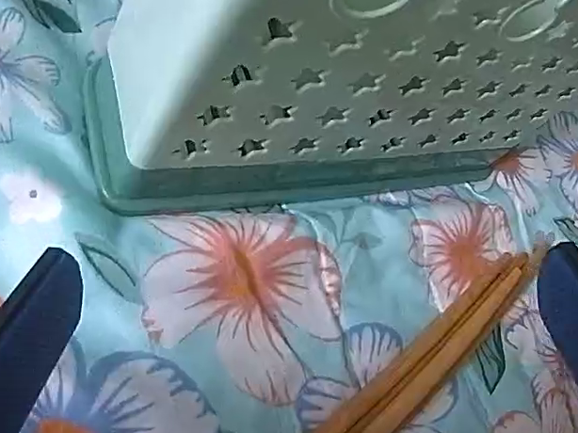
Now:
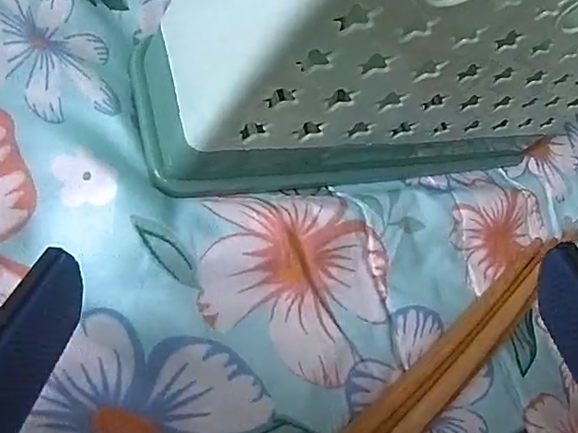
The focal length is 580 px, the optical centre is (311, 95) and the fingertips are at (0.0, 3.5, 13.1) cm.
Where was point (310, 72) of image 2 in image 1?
[239, 89]
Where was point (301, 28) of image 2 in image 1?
[222, 44]
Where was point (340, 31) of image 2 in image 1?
[263, 46]
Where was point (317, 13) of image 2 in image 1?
[236, 28]
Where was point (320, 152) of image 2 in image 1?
[272, 169]
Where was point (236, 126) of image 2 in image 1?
[172, 144]
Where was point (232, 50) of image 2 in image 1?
[163, 68]
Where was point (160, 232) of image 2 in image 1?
[103, 249]
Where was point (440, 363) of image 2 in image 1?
[398, 379]
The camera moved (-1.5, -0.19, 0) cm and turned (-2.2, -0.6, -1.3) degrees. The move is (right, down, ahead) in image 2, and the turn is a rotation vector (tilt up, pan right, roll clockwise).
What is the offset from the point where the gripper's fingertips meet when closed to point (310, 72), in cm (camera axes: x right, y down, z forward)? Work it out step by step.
Match in image 1: (239, 89)
Lens distortion: small
Without the rotation = (239, 89) rotated by (2.2, 0.6, 1.3) degrees = (245, 65)
Parallax in x = 245 - 310 = -65 px
Pixels from centre = 245 - 311 = -66 px
Depth = (focal length * move right - pixels from centre * move ahead) / parallax = (580 * (-1.5) - (-66) * 0) / (-65) = (-870 - 0) / (-65) = -870 / (-65) = 13.4 cm
Right of the camera = (x - centre x) * depth / focal length = (310 - 311) * 13.4 / 580 = 0.0 cm
Down from the camera = (y - centre y) * depth / focal length = (72 - 95) * 13.4 / 580 = -0.5 cm
Offset = (right, down, depth) - fingertips = (0.0, -0.5, 13.4) - (0.0, 3.5, 13.1) = (0.0, -4.0, 0.3) cm
If I closed now, would that point be between the fingertips? no
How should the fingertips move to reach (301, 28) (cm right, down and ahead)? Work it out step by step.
Match in image 1: (222, 44)
Lens distortion: small
Without the rotation = (222, 44) rotated by (2.2, 0.6, 1.3) degrees = (229, 20)
Parallax in x = 229 - 301 = -72 px
Pixels from centre = 229 - 311 = -82 px
Depth = (focal length * move right - pixels from centre * move ahead) / parallax = (580 * (-1.5) - (-82) * 0) / (-72) = (-870 - 0) / (-72) = -870 / (-72) = 12.1 cm
Right of the camera = (x - centre x) * depth / focal length = (301 - 311) * 12.1 / 580 = -0.2 cm
Down from the camera = (y - centre y) * depth / focal length = (28 - 95) * 12.1 / 580 = -1.4 cm
Offset = (right, down, depth) - fingertips = (-0.2, -1.4, 12.1) - (0.0, 3.5, 13.1) = (-0.2, -4.9, -1.0) cm
If I closed now, would that point be between the fingertips? no
